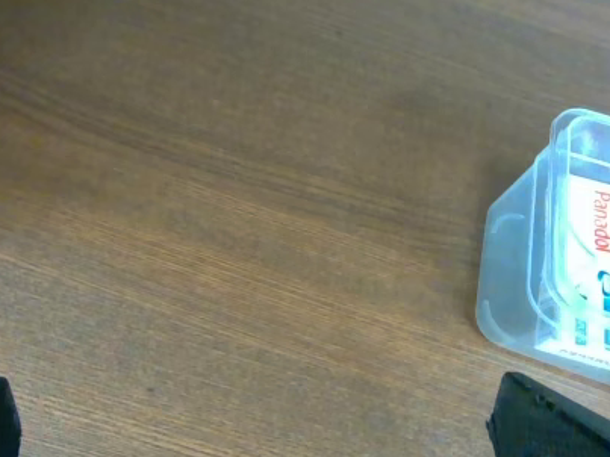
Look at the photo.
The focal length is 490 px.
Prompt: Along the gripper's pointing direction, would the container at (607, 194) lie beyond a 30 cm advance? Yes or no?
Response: No.

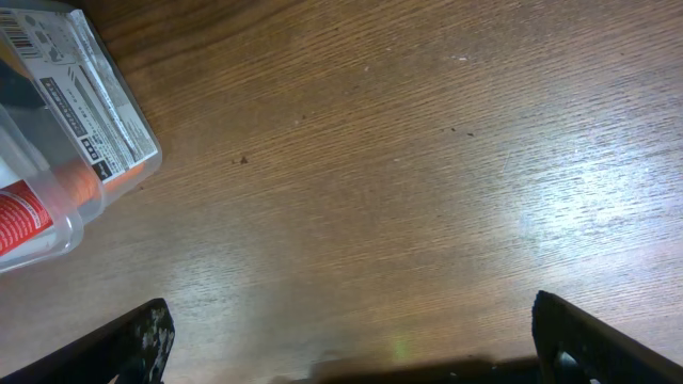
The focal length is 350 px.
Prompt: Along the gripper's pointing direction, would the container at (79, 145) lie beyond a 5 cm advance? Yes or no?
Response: Yes.

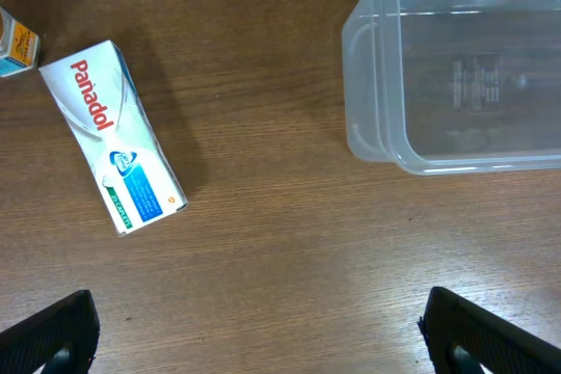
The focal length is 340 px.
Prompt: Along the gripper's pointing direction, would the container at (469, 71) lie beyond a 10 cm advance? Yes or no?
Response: Yes.

